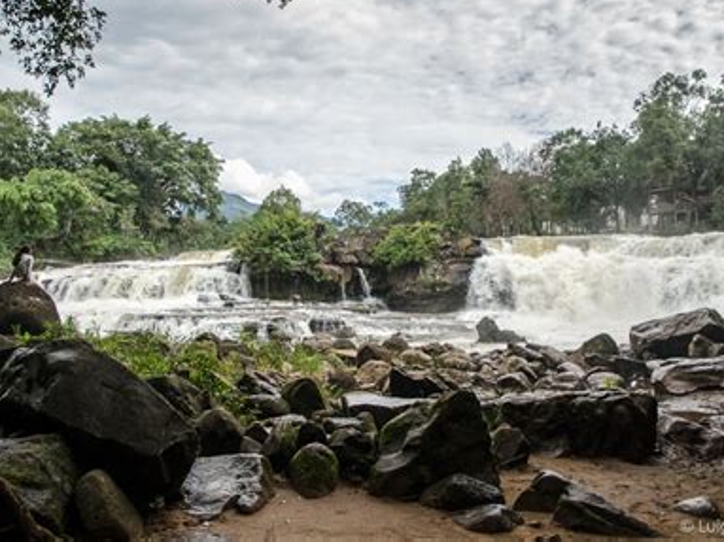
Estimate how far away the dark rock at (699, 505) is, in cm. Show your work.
Edges: (672, 505), (720, 511)
Physical size ≈ 34.9 cm
Size in the image = √((720 − 672)² + (511 − 505)²) = 48 px
Focal length ≈ 590 px
Depth = focal length × physical size ÷ size in the image = 590 × 34.9 ÷ 48 = 429.0 cm
